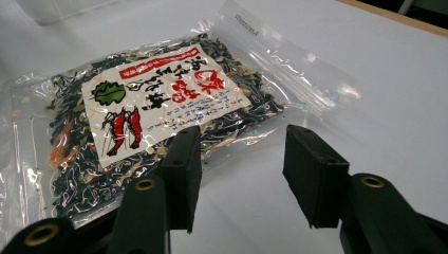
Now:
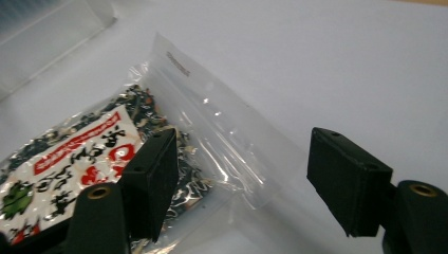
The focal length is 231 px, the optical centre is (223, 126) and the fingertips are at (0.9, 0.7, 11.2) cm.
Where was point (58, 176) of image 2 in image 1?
[149, 81]
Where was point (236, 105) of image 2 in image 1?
[304, 58]
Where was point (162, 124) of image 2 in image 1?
[236, 63]
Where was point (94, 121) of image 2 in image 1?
[171, 51]
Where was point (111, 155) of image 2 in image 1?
[196, 75]
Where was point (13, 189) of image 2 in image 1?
[101, 86]
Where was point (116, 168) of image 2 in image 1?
[201, 85]
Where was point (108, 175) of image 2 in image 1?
[195, 88]
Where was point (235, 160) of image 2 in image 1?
[304, 92]
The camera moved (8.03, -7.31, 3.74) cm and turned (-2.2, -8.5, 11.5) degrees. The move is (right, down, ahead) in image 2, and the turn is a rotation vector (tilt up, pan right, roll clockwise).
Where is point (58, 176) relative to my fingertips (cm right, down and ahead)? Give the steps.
In image 1: (149, 81)
Lens distortion: small
Corrected for the turn = (149, 81) rotated by (2.2, 8.5, -11.5) degrees = (177, 86)
Parallax in x = 177 - 58 = 119 px
Pixels from centre = 177 - 223 = -46 px
Depth = (focal length · move right - pixels from centre · move ahead) / parallax = (231 · 8.03 - (-46) · 3.74) / 119 = (1854.93 - (-172.04)) / 119 = 2026.97 / 119 = 17.0 cm
Right of the camera ≈ -12.3 cm
Down from the camera ≈ 3.7 cm
Offset = (right, down, depth) - fingertips = (-12.3, 3.7, 17.0) - (0.9, 0.7, 11.2) = (-13.2, 3.0, 5.8) cm
If I closed now, would that point be between the fingertips? no
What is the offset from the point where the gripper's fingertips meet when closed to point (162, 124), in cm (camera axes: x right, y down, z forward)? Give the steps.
In image 1: (236, 63)
Lens distortion: small
Corrected for the turn = (236, 63) rotated by (2.2, 8.5, -11.5) degrees = (257, 47)
Parallax in x = 257 - 162 = 95 px
Pixels from centre = 257 - 223 = 34 px
Depth = (focal length · move right - pixels from centre · move ahead) / parallax = (231 · 8.03 - 34 · 3.74) / 95 = (1854.93 - 127.16) / 95 = 1727.77 / 95 = 18.2 cm
Right of the camera = (x - centre x) · depth / focal length = (162 - 223) · 18.2 / 231 = -4.8 cm
Down from the camera = (y - centre y) · depth / focal length = (124 - 126) · 18.2 / 231 = -0.2 cm
Offset = (right, down, depth) - fingertips = (-4.8, -0.2, 18.2) - (0.9, 0.7, 11.2) = (-5.7, -0.9, 7.0) cm
If I closed now, would that point be between the fingertips? no
